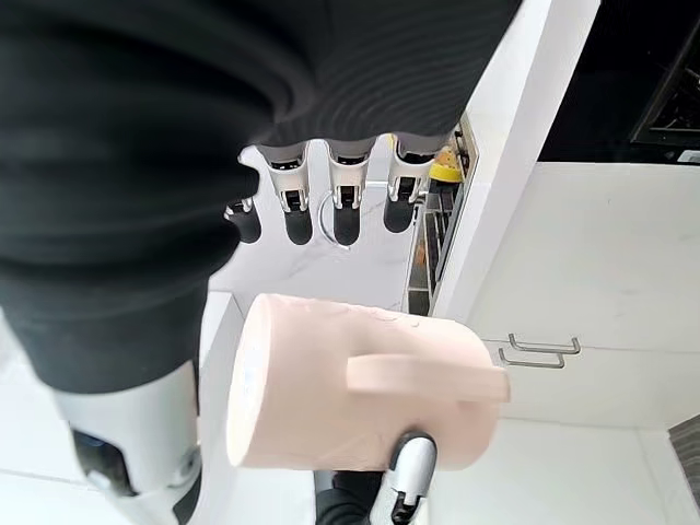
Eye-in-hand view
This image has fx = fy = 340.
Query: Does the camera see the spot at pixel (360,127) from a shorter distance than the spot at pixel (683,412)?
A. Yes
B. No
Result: A. Yes
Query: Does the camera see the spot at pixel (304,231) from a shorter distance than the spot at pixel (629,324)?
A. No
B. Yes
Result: B. Yes
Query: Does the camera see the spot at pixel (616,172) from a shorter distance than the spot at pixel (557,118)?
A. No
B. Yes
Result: A. No
